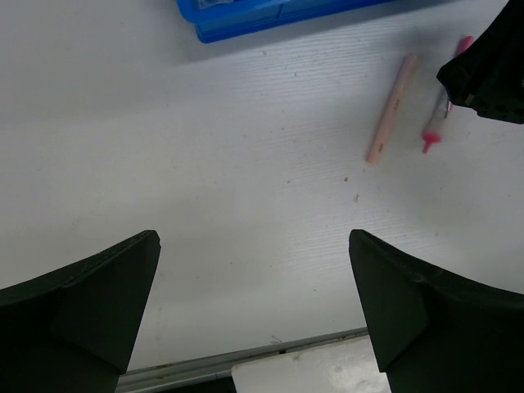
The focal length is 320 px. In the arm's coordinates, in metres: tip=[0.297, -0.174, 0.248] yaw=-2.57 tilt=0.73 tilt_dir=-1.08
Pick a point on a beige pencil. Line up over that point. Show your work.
Beige pencil: pixel (408, 69)
Spot straight below the gripper: (245, 182)
Gap right in the image ≈ 0.189 m
Gap up in the image ≈ 0.129 m
Image right, in the arm's axes = (cos(yaw), sin(yaw)) = (cos(-2.57), sin(-2.57)) = (-0.841, -0.541)
Image up, in the arm's axes = (-sin(yaw), cos(yaw)) = (0.541, -0.841)
Move = gap right × image right + gap up × image up = 0.189 × (-0.841, -0.541) + 0.129 × (0.541, -0.841) = (-0.089, -0.211) m
Target = tip + move = (0.297, -0.174) + (-0.089, -0.211) = (0.208, -0.385) m
Length of the move = √((-0.089)² + (-0.211)²) = 0.229 m
Already lined up (within 0.02 m)? 0.229 ≥ 0.02, so no
